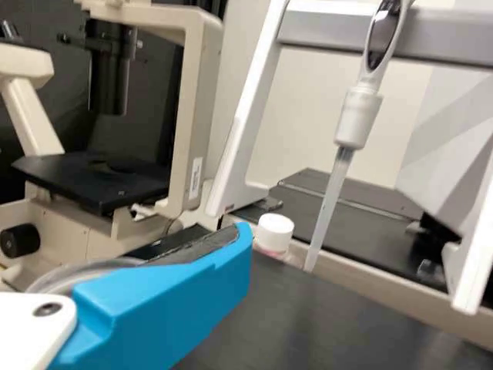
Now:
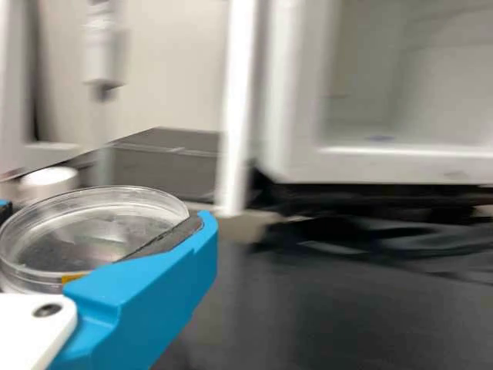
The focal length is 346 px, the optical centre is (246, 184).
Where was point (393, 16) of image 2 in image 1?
out of view
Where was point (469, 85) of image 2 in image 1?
out of view
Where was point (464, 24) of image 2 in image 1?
out of view
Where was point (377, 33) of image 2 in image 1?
out of view
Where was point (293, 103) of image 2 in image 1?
out of view
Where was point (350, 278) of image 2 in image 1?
out of view
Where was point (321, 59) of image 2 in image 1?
out of view
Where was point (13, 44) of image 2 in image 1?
[256, 96]
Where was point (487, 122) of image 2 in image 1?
out of view
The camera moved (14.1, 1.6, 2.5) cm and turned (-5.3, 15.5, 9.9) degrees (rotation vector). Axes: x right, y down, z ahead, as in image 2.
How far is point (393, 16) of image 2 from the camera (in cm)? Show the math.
Same point in image 1: out of view, so can't triangulate
Depth by eye ≈ 56.0 cm
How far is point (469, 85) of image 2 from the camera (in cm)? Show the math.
Same point in image 1: out of view, so can't triangulate
Depth by eye ≈ 46.4 cm
